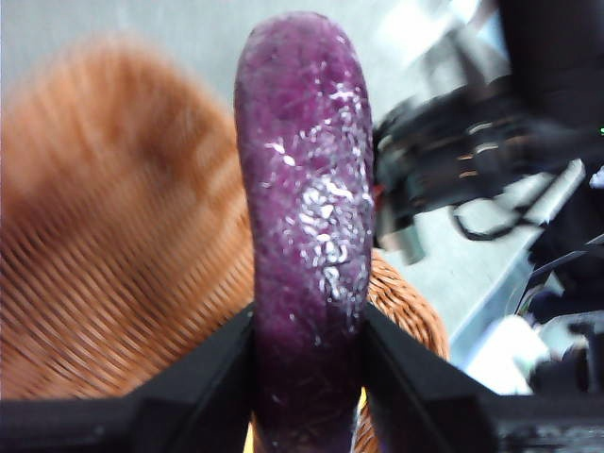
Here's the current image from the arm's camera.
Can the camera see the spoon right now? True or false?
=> False
